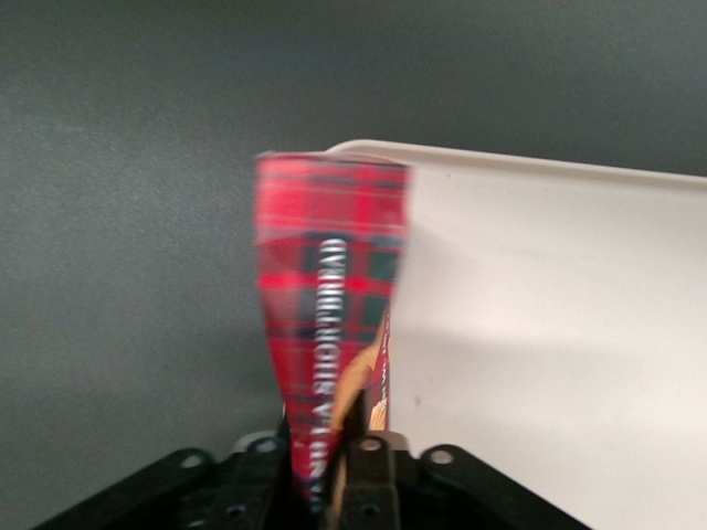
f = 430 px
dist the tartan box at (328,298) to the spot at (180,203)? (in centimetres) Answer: 12.0 cm
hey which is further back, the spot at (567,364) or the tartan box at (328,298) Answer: the spot at (567,364)
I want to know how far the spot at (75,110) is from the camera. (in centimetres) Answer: 18.3 cm
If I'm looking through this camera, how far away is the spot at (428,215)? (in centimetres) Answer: 20.6 cm
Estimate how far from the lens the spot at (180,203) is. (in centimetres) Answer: 18.8 cm
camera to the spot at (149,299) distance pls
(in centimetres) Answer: 18.6 cm
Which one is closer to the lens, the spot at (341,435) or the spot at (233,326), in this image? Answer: the spot at (341,435)
